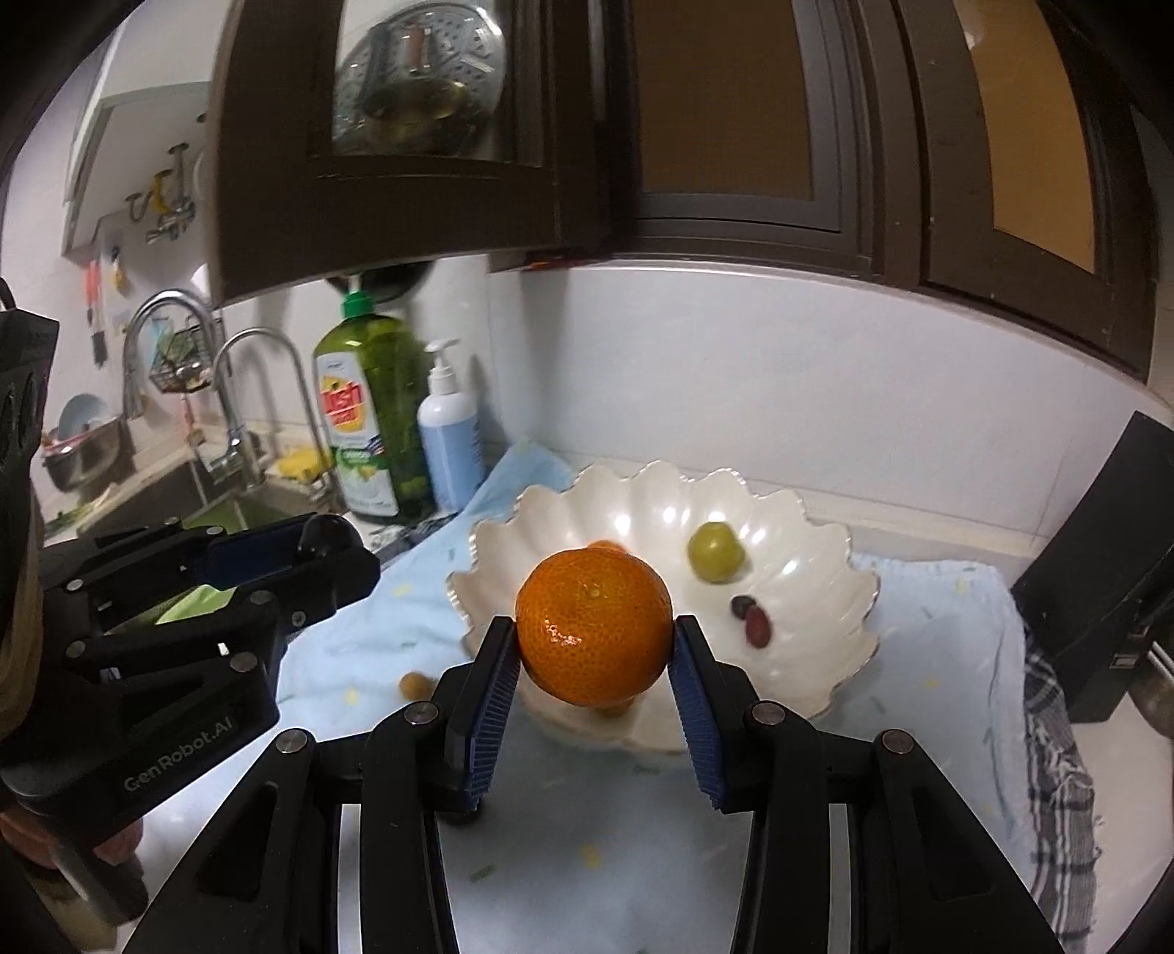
- the big orange at (595,635) z distance from camera: 103 mm
- width (the big orange at (595,635)): 43 mm
